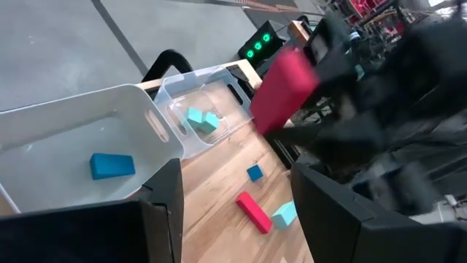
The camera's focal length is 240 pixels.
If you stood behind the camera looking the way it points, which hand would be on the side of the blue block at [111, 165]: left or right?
left
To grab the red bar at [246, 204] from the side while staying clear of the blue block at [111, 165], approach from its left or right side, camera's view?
right
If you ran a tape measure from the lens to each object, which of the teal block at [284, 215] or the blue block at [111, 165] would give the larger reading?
the teal block
